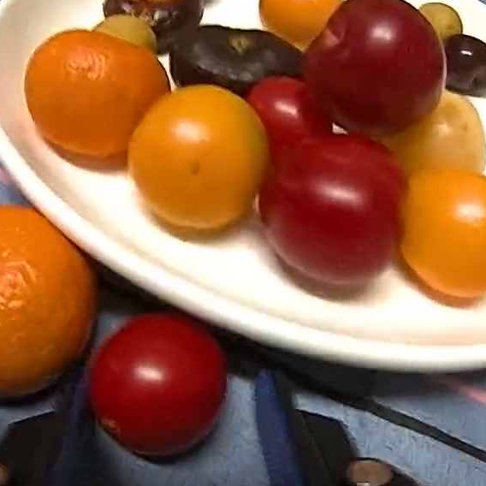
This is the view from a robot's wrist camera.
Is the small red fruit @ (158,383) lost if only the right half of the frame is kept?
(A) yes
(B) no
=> (A)
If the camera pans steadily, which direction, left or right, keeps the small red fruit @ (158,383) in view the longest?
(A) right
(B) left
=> (B)
